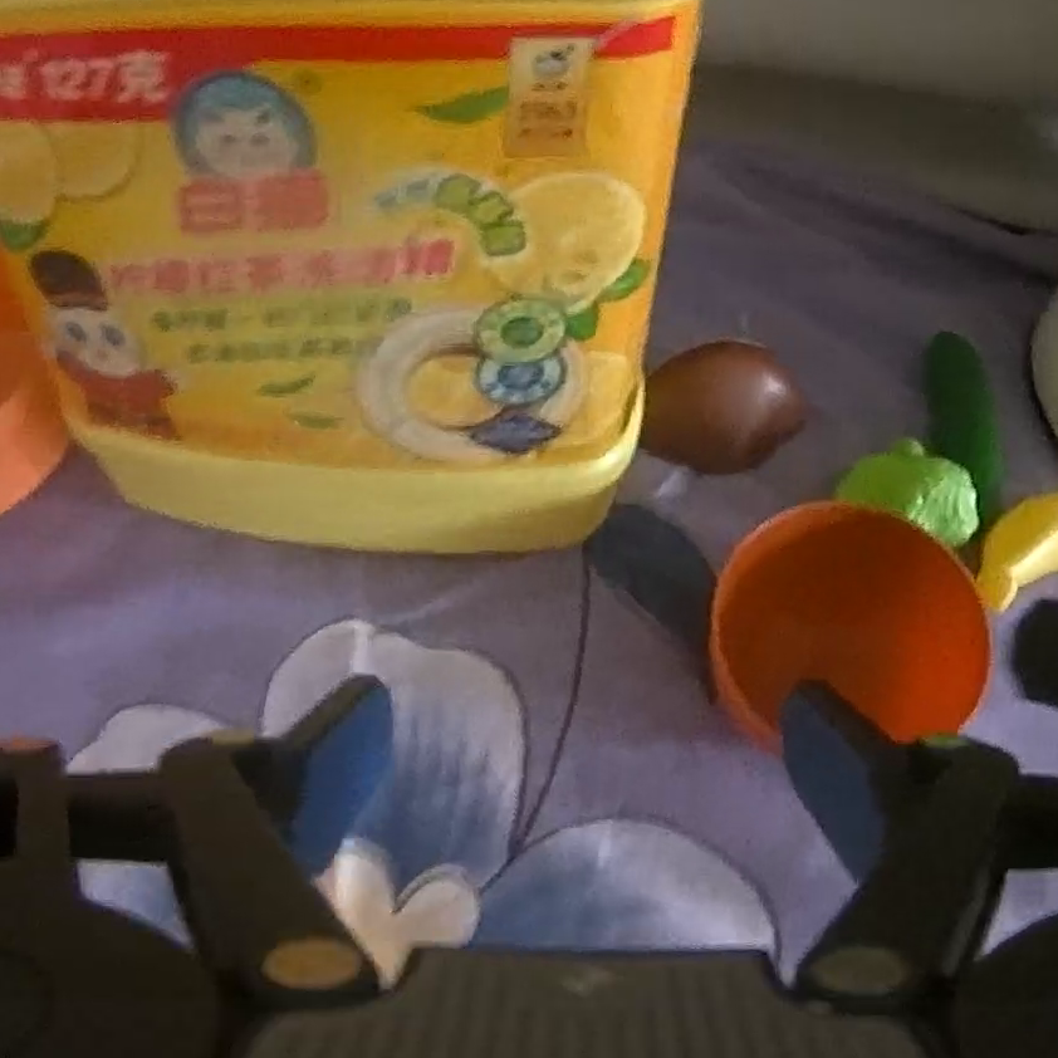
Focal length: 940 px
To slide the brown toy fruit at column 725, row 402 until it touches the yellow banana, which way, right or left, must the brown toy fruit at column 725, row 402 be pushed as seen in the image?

right

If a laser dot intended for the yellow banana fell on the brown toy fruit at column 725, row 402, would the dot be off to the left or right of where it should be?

left

